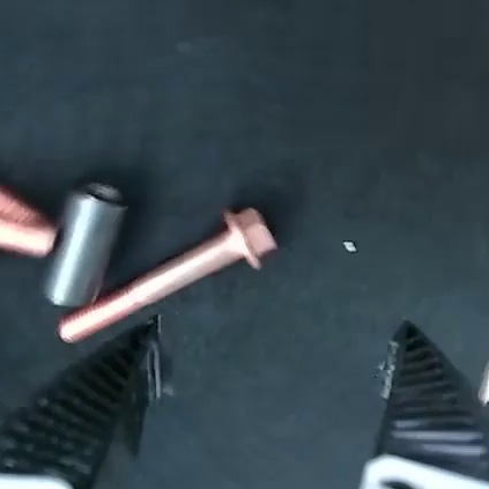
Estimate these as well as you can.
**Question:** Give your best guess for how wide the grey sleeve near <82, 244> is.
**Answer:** around 0.016 m

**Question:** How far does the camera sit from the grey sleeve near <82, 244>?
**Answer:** around 0.161 m

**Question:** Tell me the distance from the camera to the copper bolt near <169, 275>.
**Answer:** around 0.177 m

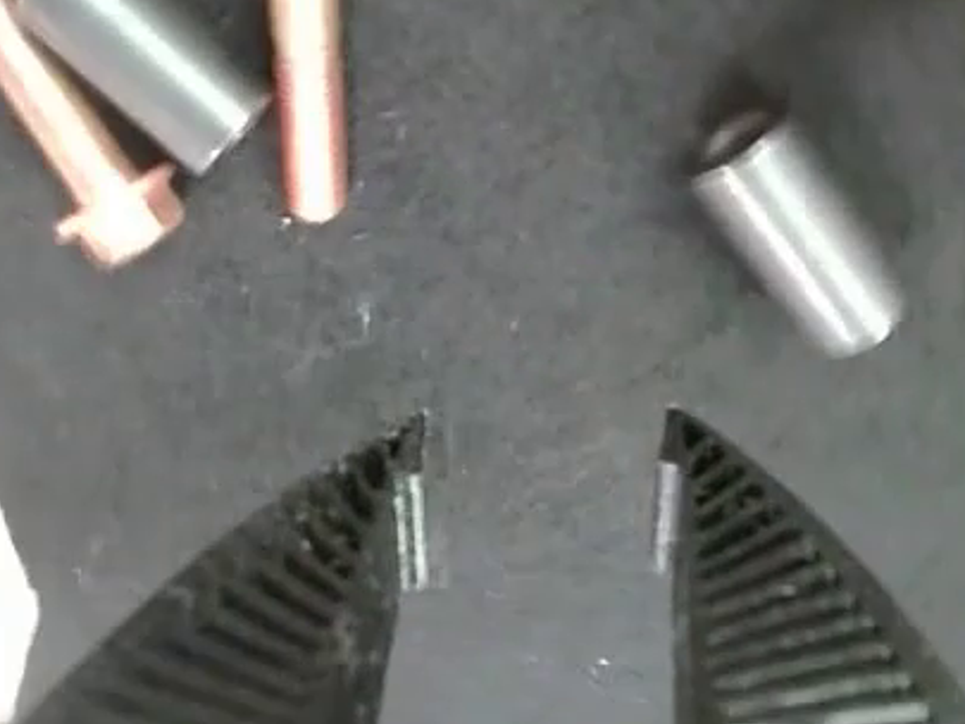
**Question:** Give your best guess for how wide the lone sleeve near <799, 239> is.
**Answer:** around 0.019 m

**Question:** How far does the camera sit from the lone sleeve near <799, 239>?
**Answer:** around 0.173 m

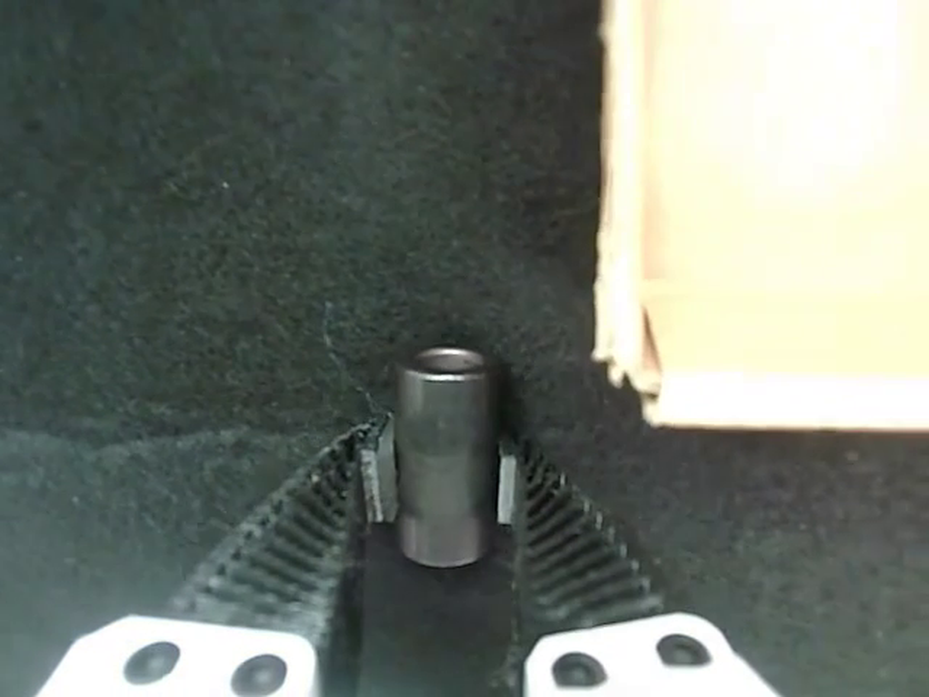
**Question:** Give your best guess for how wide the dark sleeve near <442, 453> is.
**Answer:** around 0.019 m

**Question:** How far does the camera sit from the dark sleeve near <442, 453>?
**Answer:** around 0.118 m

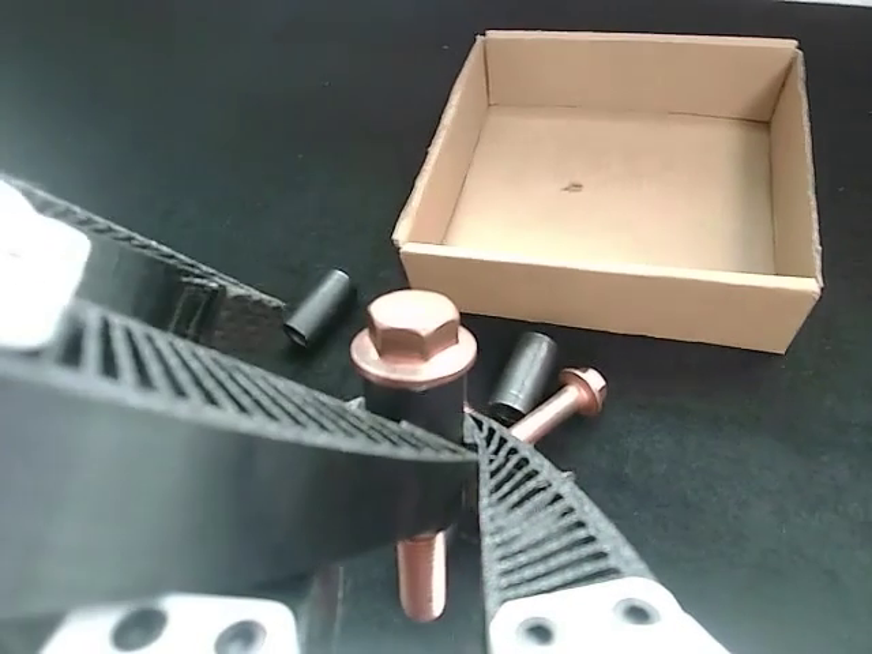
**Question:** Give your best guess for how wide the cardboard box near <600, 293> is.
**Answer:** around 0.168 m

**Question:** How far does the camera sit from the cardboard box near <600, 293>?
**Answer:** around 0.257 m

